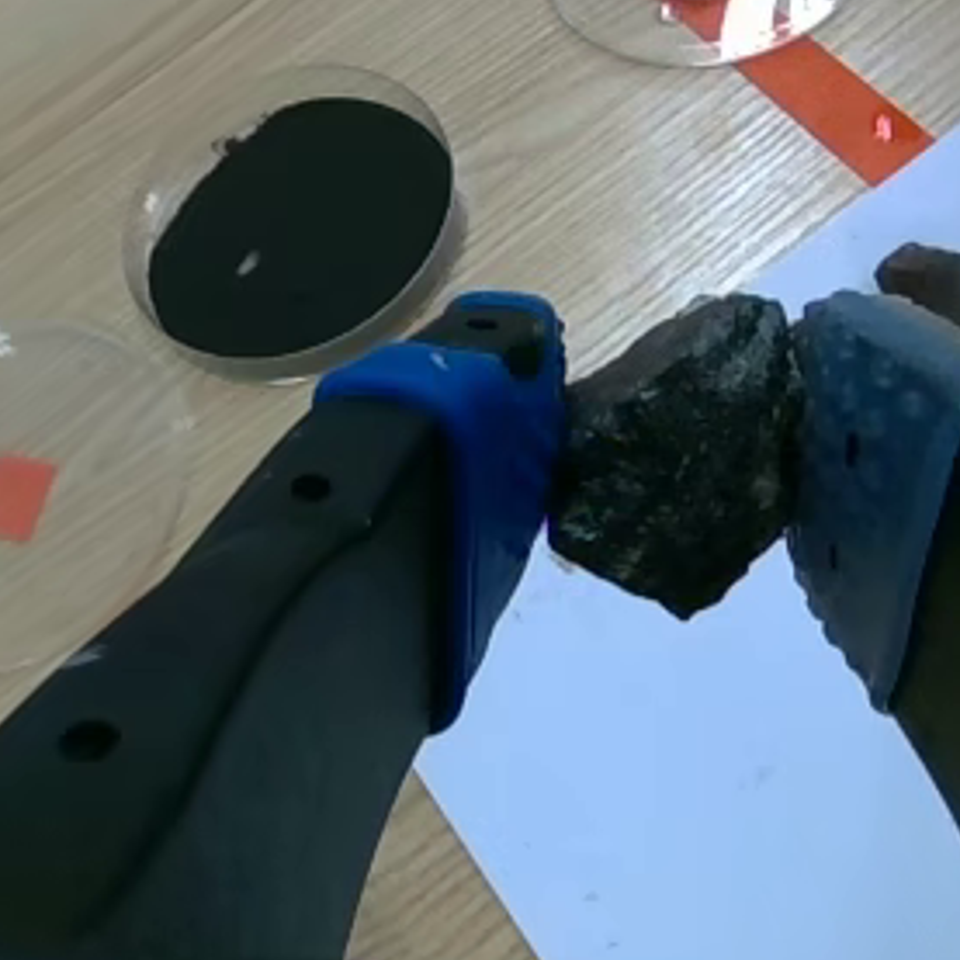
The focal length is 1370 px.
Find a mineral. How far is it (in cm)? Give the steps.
Location: (674, 459)
Edge pixels: (567, 436), (794, 466)
Span in pixels = sqrt((794 - 567)^2 + (466 - 436)^2) = 229 px
Physical span: about 2.2 cm
Distance from the camera = focal length * physical span / span in pixels = 1370 * 2.2 / 229 = 13.2 cm
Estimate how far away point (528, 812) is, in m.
0.266
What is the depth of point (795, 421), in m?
0.130
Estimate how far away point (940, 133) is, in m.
0.321
